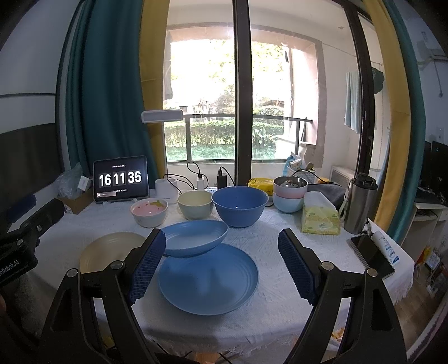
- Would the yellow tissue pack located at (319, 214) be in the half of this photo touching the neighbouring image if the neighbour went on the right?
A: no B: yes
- B: yes
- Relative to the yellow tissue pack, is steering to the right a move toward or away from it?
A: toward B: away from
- A: toward
